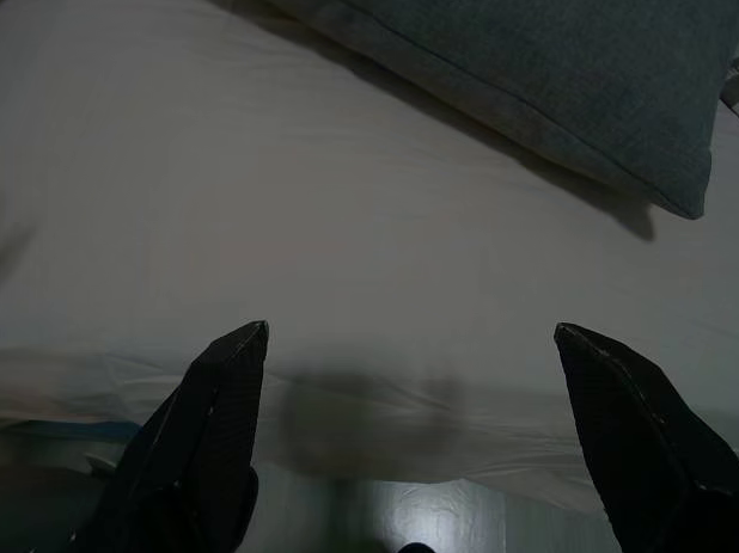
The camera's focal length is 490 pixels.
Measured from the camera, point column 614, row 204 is 13 inches away.
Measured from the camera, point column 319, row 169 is 13 inches away.
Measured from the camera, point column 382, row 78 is 15 inches away.
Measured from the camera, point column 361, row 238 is 12 inches away.
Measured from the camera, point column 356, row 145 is 13 inches away.
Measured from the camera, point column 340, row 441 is 13 inches away.
